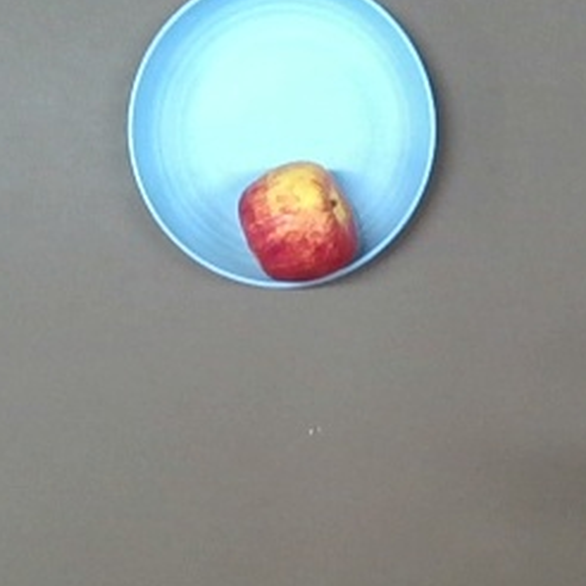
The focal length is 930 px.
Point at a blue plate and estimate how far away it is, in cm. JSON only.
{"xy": [267, 79], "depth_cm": 60.4}
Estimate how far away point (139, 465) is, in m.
0.657
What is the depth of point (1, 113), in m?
0.631
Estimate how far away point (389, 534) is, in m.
0.646
